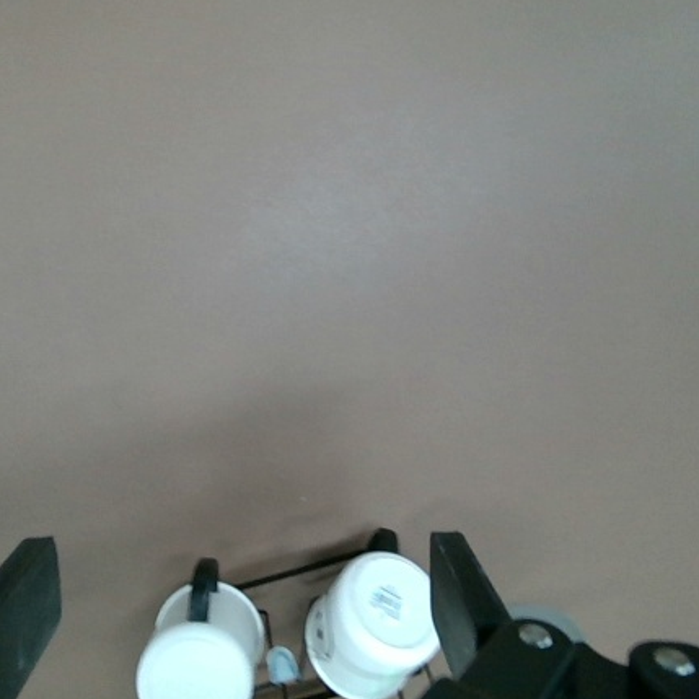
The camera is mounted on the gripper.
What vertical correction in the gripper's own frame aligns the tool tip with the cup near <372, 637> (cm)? down by 21.1 cm
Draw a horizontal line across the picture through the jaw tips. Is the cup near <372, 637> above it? no
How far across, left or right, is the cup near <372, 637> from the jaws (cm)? right by 7.6 cm
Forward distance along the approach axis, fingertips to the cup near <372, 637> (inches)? 10.8 in
